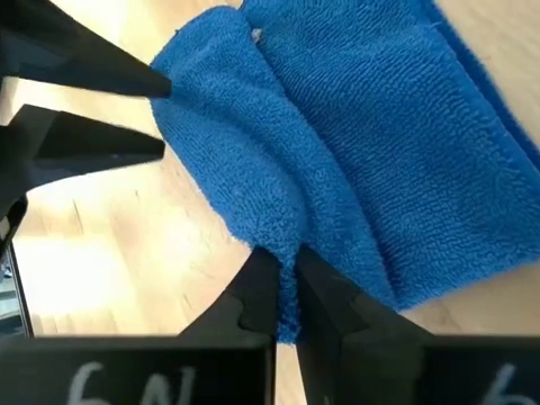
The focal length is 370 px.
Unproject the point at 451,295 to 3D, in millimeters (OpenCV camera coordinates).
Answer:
(61, 31, 124)

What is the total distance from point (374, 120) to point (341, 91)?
0.02 m

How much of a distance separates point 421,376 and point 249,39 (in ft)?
0.47

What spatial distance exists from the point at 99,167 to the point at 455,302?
0.15 m

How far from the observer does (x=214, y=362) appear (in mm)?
34

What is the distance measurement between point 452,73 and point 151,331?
236mm

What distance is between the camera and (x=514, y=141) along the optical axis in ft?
0.35

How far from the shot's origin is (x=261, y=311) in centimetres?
6.5

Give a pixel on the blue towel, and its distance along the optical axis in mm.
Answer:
(281, 230), 102 mm

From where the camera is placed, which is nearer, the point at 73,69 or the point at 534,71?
the point at 534,71

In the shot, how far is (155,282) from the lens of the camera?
246mm

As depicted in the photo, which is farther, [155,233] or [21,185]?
[155,233]

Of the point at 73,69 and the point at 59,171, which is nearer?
the point at 73,69

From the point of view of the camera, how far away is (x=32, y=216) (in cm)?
44.2

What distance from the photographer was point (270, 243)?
101 millimetres

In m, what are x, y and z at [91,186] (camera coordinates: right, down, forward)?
(-0.157, -0.014, 0.311)

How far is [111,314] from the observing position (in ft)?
0.97

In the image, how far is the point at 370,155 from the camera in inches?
5.15
